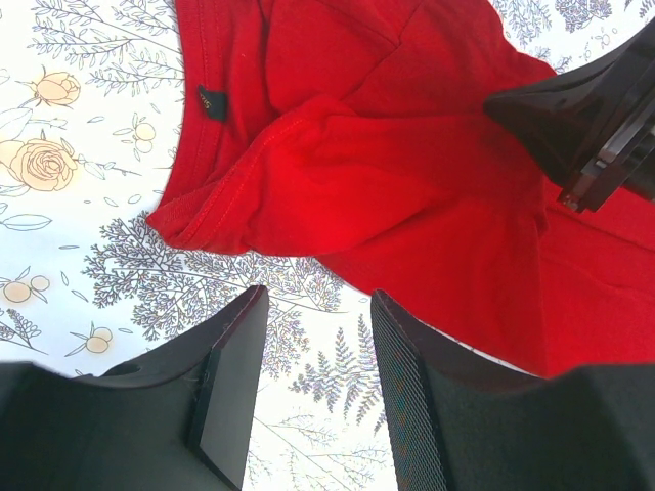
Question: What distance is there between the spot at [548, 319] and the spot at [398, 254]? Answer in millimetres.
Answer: 172 millimetres

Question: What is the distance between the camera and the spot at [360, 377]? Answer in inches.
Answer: 11.3 inches

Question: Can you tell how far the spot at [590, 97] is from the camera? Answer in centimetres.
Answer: 19.0 centimetres

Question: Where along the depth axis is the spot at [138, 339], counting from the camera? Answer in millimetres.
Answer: 229 millimetres

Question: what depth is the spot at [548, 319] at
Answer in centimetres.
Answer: 34.6 centimetres

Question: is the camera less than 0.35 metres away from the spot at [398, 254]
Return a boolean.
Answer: True

